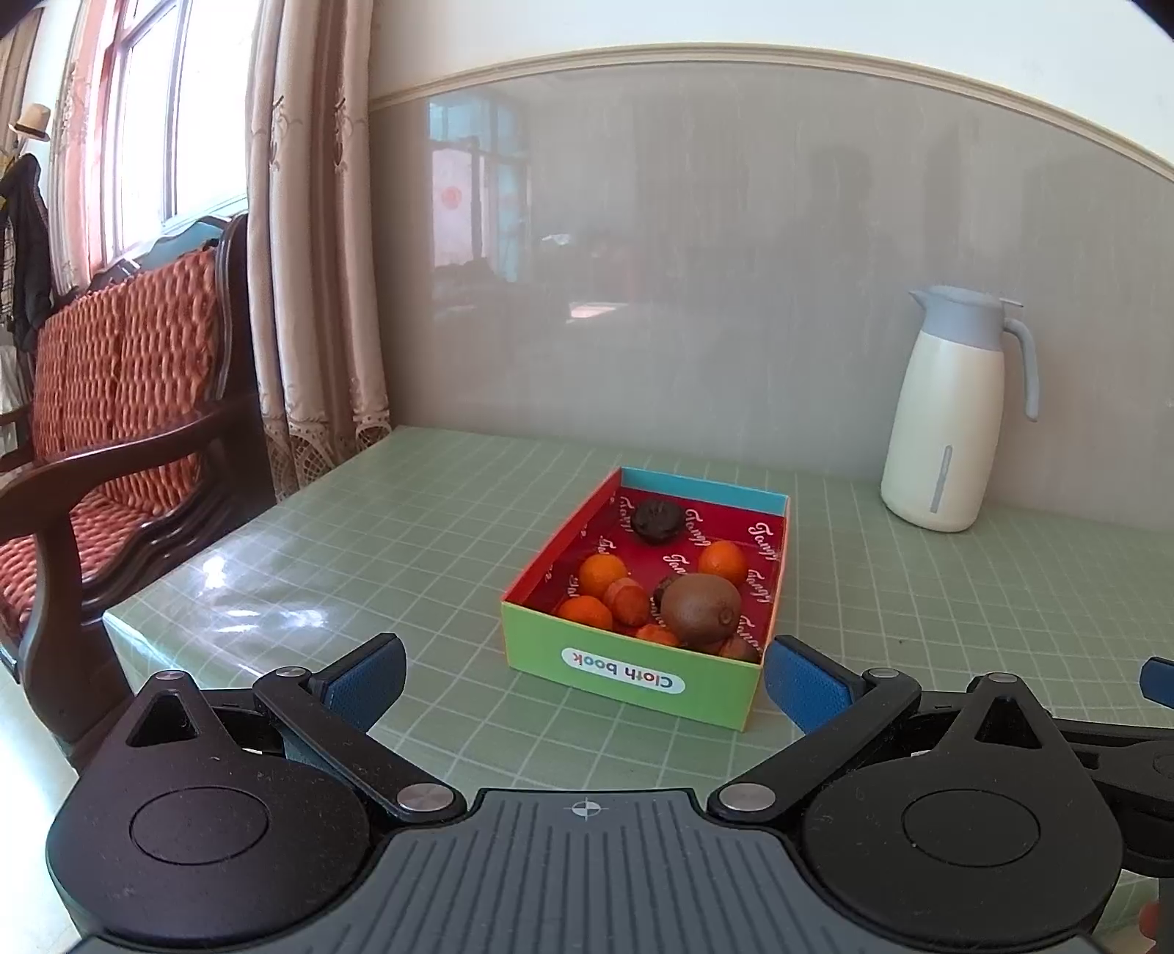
So how far away from us is the orange fruit near 723,558 in this picture? -> 416 mm
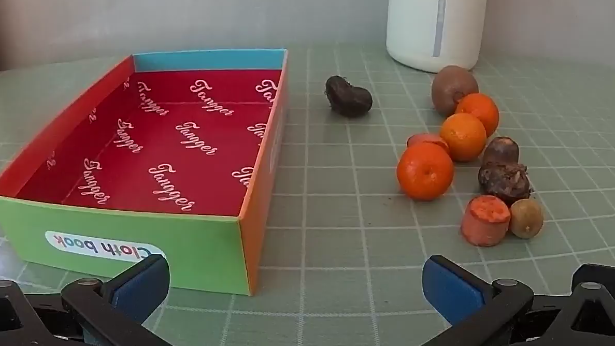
So how far away from us is the kiwi near 454,82 in this picture? -> 334 mm
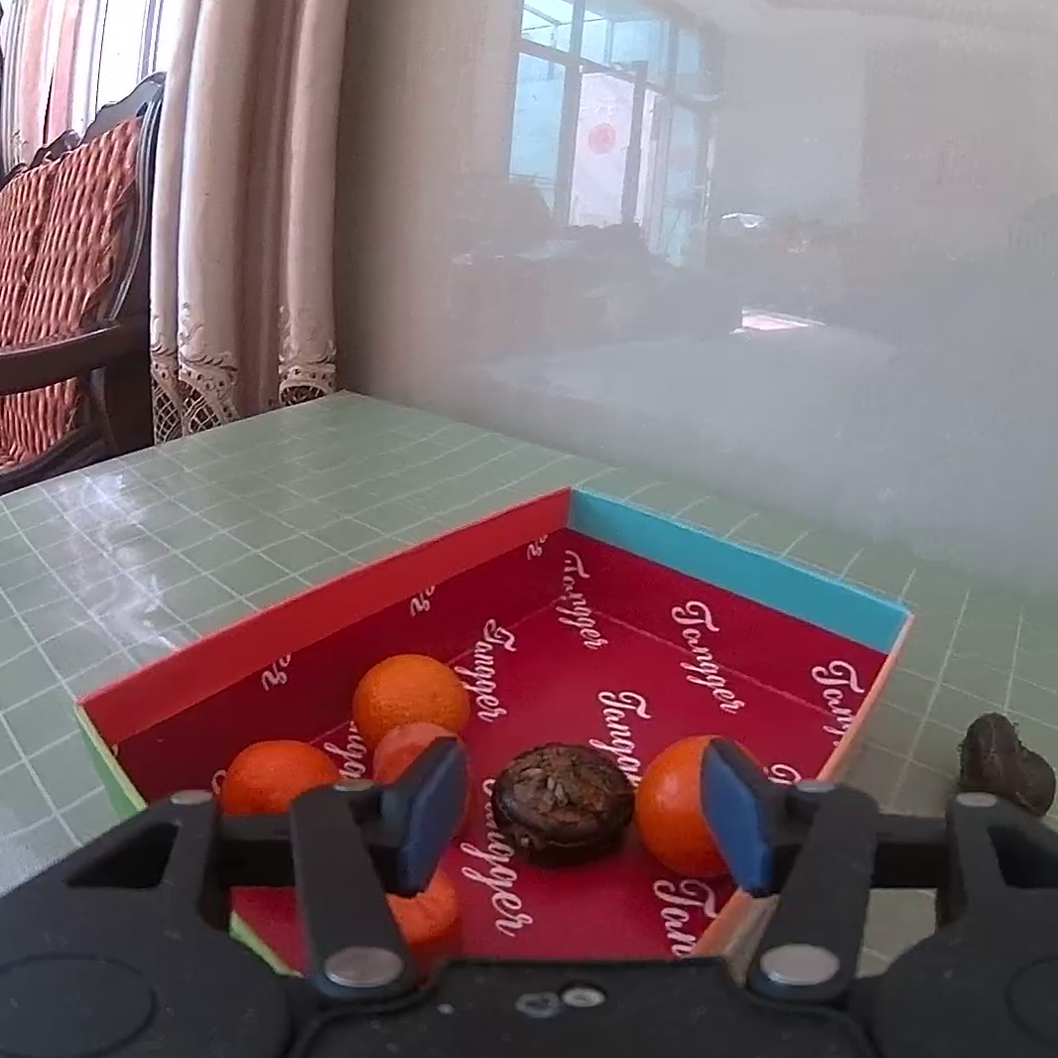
So how far away from us is the dark wrinkled fruit near 560,799 in this picture? -> 207 mm
